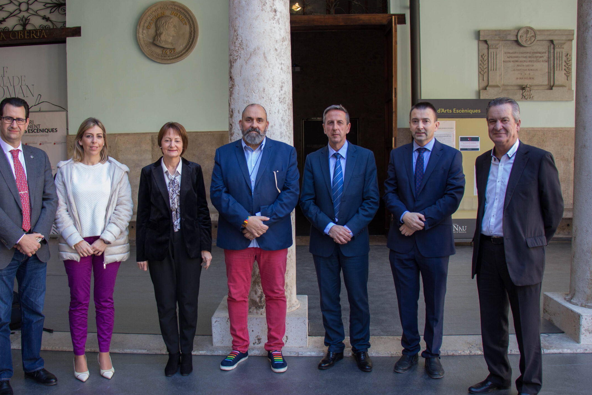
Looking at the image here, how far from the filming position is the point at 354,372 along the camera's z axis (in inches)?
125

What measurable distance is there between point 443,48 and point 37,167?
671cm

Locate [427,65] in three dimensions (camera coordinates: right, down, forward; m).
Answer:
(2.13, -2.15, 7.86)

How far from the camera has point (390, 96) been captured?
26.1ft

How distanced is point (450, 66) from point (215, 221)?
4681 mm

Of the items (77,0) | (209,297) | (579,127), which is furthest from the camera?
(77,0)

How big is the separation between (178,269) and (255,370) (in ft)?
2.82

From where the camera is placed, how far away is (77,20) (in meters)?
8.12

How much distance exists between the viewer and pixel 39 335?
305 centimetres

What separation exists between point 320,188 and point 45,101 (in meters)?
7.23

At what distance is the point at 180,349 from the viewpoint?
3184 millimetres

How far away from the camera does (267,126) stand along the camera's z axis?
3.37 m

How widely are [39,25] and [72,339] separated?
7.40 meters

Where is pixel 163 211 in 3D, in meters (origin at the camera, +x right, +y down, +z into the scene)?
(-0.87, 0.09, 3.10)

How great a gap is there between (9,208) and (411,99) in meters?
6.63

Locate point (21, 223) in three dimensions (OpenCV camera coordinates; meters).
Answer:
(-1.72, 0.16, 2.90)

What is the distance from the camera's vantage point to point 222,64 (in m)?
8.05

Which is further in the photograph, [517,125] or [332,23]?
[332,23]

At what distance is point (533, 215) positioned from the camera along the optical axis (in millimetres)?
2727

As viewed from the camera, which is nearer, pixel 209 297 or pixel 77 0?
pixel 209 297

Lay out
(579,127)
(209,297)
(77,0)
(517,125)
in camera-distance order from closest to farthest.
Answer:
(517,125)
(579,127)
(209,297)
(77,0)

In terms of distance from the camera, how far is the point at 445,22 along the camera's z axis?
25.7 ft

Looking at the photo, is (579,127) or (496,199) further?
(579,127)
